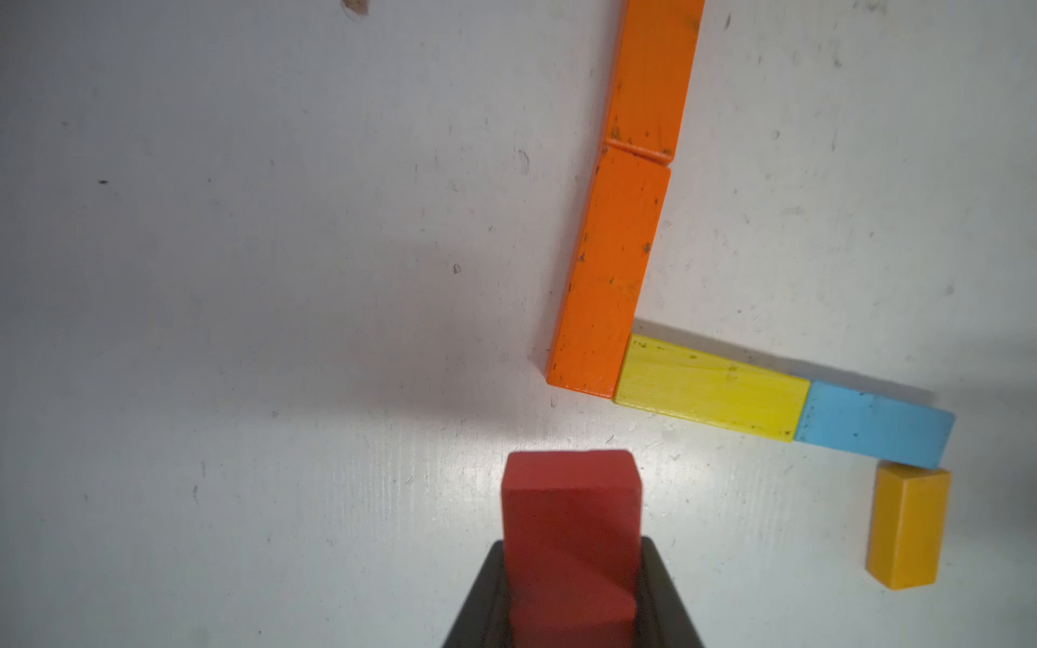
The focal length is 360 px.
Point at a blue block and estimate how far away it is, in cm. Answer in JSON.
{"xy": [873, 420], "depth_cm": 16.9}
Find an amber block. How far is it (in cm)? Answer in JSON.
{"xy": [906, 527], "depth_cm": 18.3}
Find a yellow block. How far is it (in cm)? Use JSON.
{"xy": [709, 386], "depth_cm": 15.6}
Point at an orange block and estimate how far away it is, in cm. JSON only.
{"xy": [606, 269], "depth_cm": 14.3}
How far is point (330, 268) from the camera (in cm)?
14.2
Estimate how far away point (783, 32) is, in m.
0.151
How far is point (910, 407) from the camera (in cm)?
17.2
